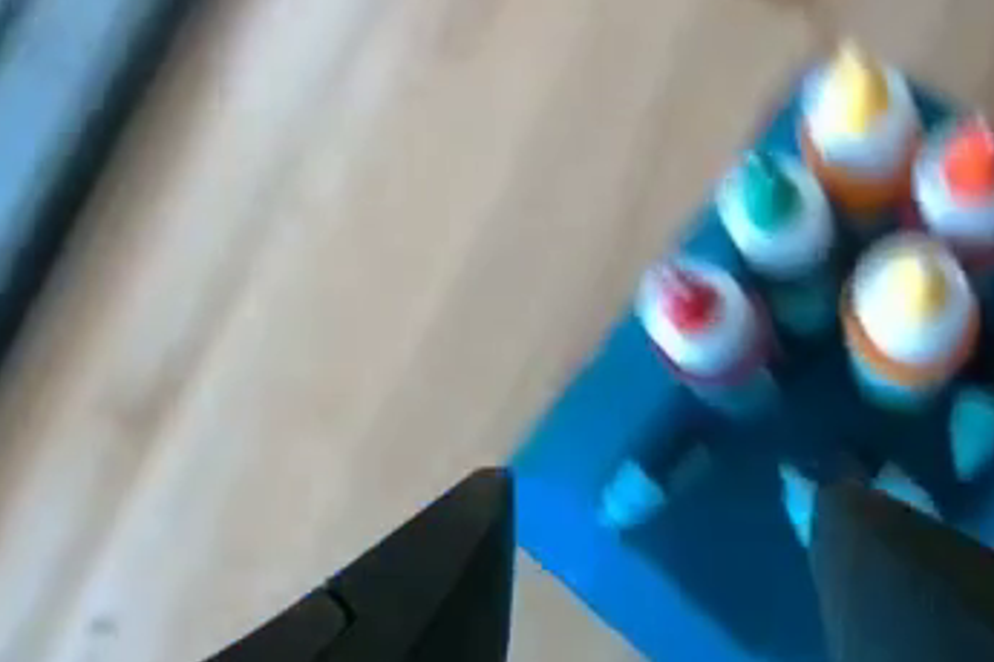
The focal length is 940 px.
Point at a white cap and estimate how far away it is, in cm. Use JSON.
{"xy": [707, 349], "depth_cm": 25.2}
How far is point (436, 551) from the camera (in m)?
0.083
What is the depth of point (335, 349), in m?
0.391
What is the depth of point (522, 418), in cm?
36.2
